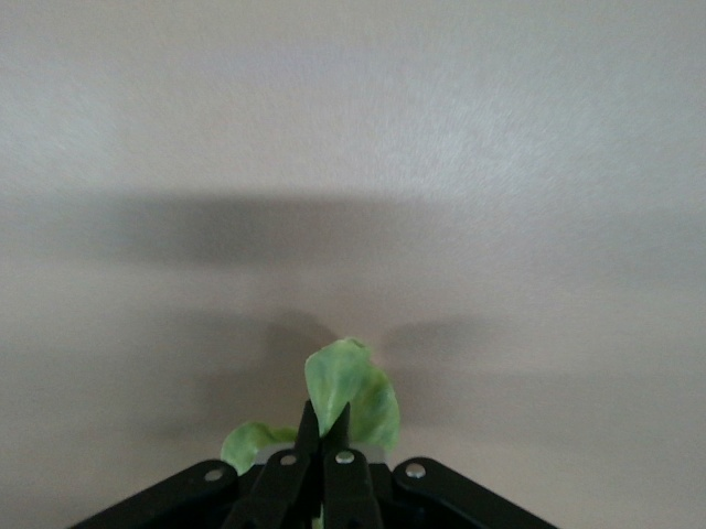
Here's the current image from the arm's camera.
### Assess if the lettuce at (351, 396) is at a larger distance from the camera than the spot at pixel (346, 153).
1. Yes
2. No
2. No

